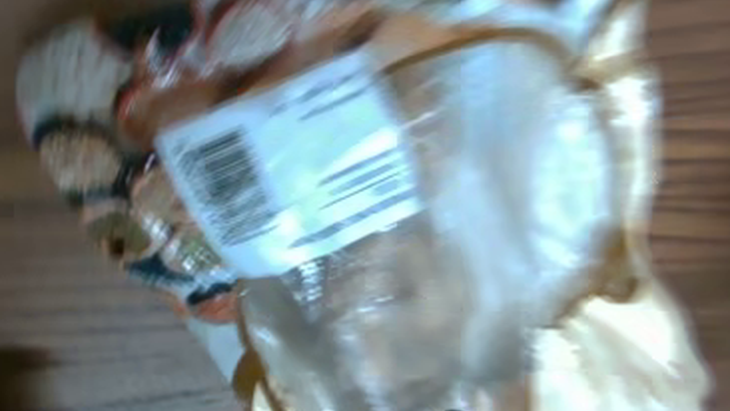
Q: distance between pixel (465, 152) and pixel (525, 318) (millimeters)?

56

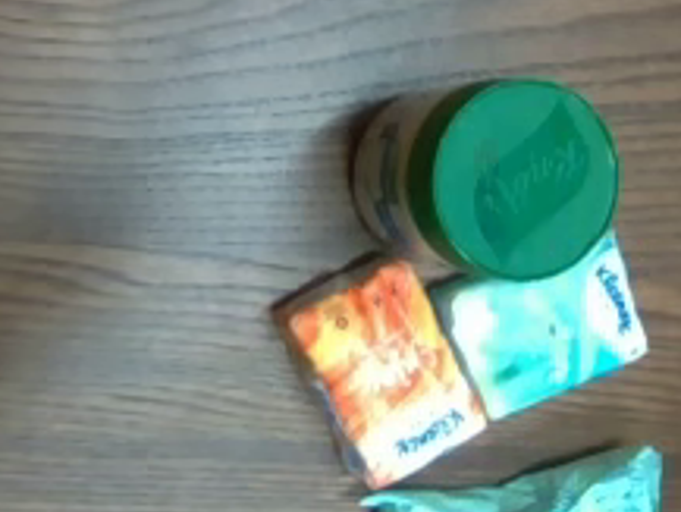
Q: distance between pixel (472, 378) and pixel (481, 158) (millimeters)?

104

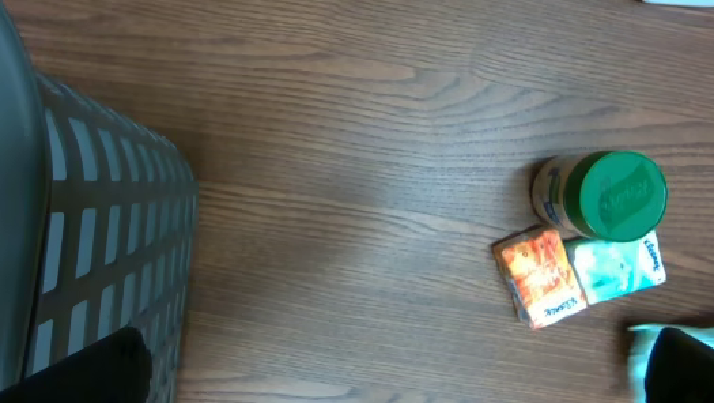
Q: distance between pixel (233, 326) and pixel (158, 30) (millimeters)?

258

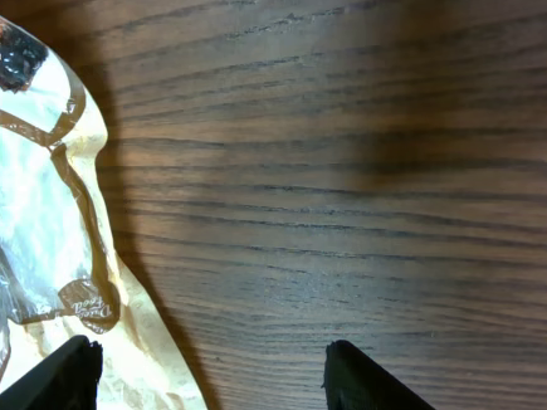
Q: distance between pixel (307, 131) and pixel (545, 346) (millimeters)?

97

